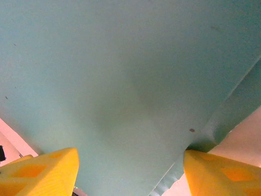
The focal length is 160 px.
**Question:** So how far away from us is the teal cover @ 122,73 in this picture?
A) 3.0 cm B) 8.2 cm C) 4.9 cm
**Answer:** B) 8.2 cm

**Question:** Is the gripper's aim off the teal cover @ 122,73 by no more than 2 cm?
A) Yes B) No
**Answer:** B) No

